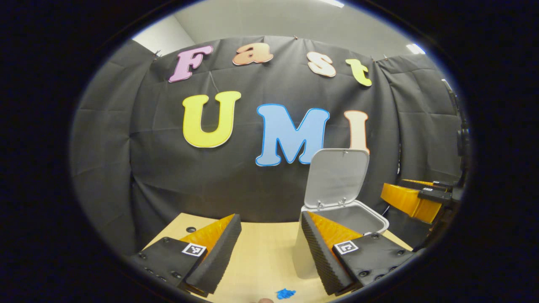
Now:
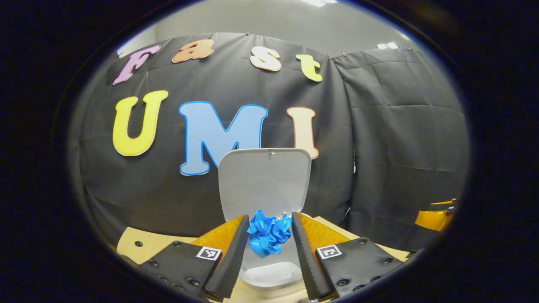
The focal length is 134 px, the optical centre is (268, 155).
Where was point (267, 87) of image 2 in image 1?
[326, 92]
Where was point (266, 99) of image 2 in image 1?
[327, 103]
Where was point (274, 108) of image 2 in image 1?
[333, 111]
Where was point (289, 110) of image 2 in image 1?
[346, 113]
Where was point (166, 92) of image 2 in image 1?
[238, 93]
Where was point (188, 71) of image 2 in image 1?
[255, 74]
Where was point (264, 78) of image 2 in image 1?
[323, 83]
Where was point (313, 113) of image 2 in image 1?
[366, 117]
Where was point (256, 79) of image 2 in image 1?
[317, 84]
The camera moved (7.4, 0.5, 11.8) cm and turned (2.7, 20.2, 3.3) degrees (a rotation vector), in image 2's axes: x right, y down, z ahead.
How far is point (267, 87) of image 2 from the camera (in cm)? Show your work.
Same point in image 1: (326, 92)
Lens distortion: too large to triangulate
Estimated depth ≈ 59.1 cm
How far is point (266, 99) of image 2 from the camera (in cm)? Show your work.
Same point in image 1: (327, 103)
Lens distortion: too large to triangulate
Estimated depth ≈ 58.6 cm
